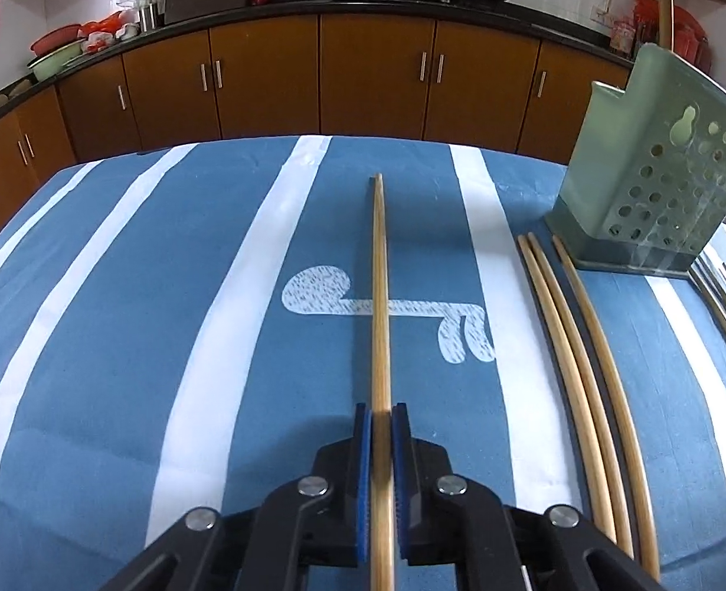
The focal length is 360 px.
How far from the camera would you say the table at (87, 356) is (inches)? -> The estimated depth of the table at (87, 356) from the camera is 5.4 in.
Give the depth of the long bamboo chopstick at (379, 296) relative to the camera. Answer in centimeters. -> In camera coordinates, the long bamboo chopstick at (379, 296) has a depth of 15.9 cm.
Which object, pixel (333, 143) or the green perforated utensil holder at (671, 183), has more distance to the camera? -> Of pixel (333, 143) and the green perforated utensil holder at (671, 183), the more distant from the viewpoint is pixel (333, 143).
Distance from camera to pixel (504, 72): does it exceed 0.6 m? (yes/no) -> yes
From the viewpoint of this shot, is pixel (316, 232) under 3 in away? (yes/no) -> no
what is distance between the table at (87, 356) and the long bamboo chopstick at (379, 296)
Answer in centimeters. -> distance from the table at (87, 356) to the long bamboo chopstick at (379, 296) is roughly 14.6 cm
